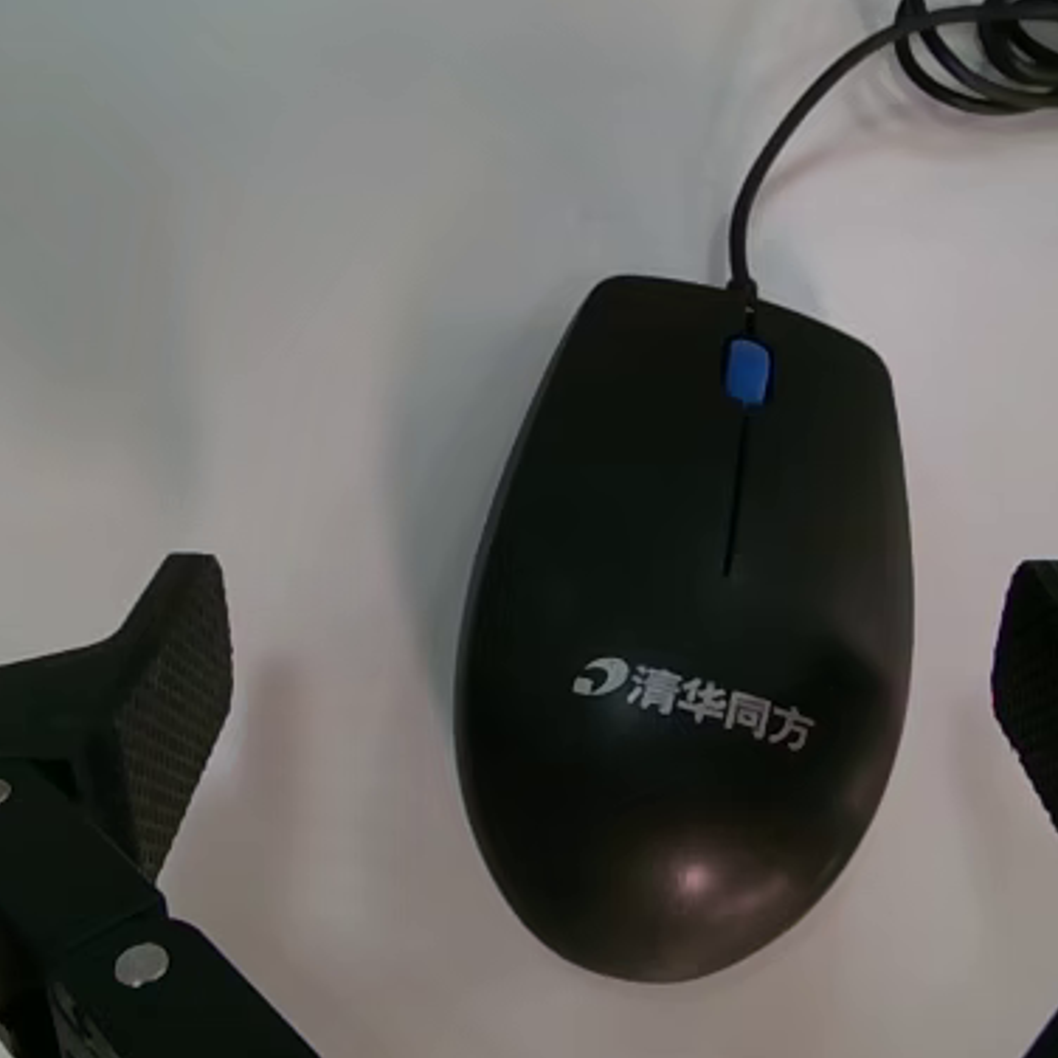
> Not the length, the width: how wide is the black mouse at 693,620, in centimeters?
6.1 cm
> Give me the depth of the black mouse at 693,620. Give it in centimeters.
16.3 cm
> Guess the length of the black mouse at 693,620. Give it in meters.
0.107 m
